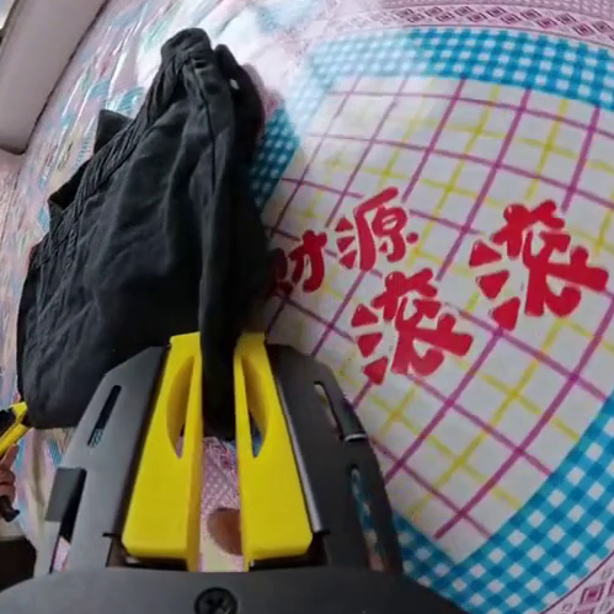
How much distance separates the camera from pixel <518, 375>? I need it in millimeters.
142 mm
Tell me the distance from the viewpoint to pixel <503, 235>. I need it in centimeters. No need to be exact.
16 cm
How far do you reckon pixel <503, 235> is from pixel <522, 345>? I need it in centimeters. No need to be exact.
5 cm
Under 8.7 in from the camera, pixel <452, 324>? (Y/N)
Y
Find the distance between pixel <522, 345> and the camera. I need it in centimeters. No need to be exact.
14 cm
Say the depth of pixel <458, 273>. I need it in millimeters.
167 mm
